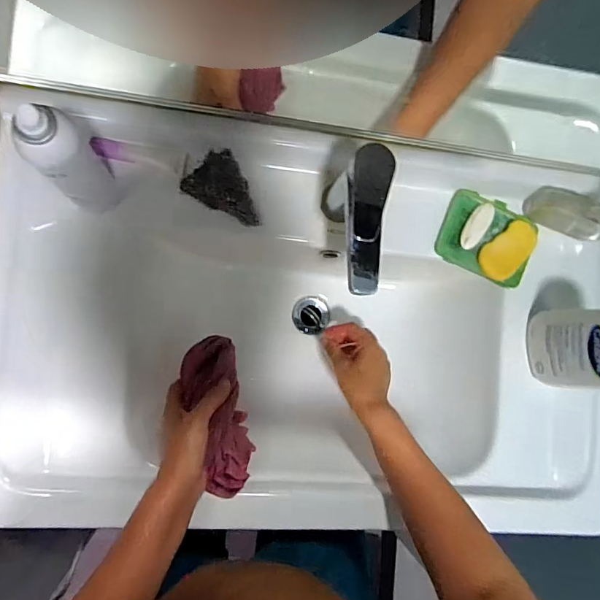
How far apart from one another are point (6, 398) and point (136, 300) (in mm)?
180

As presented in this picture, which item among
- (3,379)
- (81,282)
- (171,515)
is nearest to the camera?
(171,515)

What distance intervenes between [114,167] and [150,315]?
0.187 m

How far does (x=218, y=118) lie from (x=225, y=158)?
7.0cm

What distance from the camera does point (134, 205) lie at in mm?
544

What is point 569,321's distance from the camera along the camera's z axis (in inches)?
20.93

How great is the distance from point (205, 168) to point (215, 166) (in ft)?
0.040

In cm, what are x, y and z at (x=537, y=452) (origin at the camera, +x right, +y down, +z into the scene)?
(32.2, 20.8, 58.6)

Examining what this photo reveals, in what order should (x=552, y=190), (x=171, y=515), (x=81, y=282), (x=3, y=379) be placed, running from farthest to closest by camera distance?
(x=552, y=190) > (x=81, y=282) > (x=3, y=379) > (x=171, y=515)

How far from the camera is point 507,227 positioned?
2.014 ft

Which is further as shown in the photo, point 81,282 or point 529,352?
point 529,352

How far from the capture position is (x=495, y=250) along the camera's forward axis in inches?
23.97

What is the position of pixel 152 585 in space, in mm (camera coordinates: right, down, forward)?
(-139, 269, 398)

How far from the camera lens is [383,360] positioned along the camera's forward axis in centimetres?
58.3

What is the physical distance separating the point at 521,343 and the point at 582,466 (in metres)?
0.179

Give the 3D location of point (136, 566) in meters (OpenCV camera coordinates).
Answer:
(-0.151, 0.245, 0.391)

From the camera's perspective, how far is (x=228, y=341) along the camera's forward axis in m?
0.524

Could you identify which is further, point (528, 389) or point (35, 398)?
point (528, 389)

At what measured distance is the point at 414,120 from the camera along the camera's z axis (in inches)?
22.39

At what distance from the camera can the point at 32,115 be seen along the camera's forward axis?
341 mm

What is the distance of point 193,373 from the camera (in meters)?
0.520

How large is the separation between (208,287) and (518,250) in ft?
1.421

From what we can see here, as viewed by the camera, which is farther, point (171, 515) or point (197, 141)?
point (197, 141)
